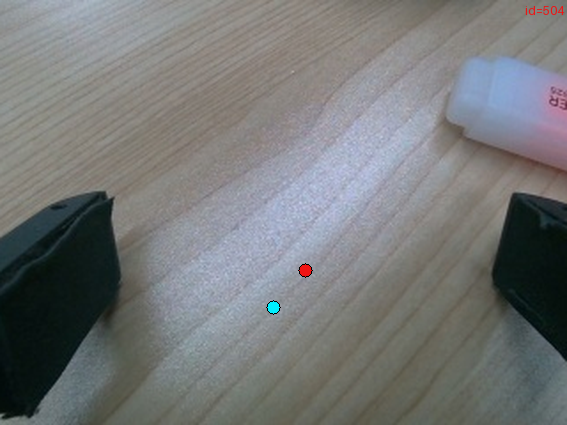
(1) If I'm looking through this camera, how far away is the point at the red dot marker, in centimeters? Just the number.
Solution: 9.7
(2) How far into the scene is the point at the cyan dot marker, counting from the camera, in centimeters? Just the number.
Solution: 9.3
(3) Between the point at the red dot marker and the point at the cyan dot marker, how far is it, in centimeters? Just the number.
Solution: 1.2
